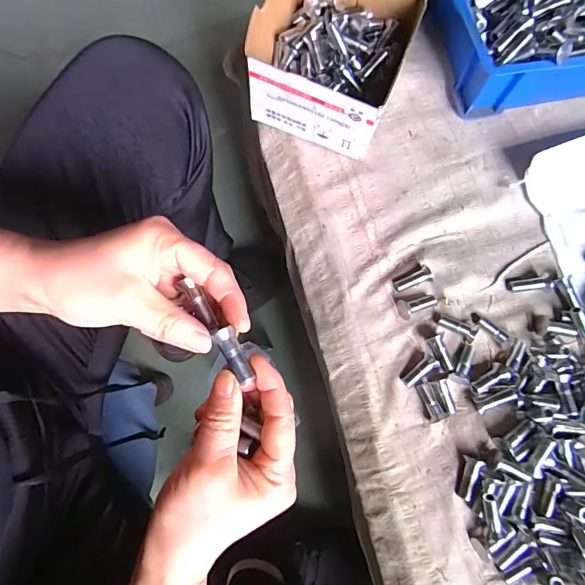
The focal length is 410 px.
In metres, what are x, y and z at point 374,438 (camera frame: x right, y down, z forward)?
(0.073, 0.130, 0.364)

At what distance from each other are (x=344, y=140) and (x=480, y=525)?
0.372 meters

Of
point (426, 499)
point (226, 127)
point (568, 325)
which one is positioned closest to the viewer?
point (426, 499)

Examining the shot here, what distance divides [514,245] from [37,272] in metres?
0.417

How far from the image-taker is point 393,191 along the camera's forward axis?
0.424 m

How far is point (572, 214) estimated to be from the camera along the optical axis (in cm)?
42.4

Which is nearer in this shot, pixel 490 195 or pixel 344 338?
pixel 344 338

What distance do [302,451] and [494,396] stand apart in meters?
0.383

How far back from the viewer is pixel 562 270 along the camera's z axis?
1.328 feet

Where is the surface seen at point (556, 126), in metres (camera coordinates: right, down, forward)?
(0.288, -0.182, 0.447)

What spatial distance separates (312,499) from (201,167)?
0.511 metres

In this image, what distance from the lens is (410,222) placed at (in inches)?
16.38

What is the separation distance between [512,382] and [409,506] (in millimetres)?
145

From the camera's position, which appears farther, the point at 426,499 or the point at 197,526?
the point at 426,499

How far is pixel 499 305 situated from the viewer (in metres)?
0.401

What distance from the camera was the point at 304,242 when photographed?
1.370 feet

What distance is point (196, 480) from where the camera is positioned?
0.210 metres

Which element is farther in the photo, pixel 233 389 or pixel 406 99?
pixel 406 99

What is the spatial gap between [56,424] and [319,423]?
0.418 meters

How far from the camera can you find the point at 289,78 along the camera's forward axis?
36.1 cm

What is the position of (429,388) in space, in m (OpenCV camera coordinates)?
(0.124, 0.087, 0.370)

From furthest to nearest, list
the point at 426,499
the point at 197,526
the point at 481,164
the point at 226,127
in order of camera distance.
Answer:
the point at 226,127
the point at 481,164
the point at 426,499
the point at 197,526

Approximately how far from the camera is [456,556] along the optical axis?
0.338 m
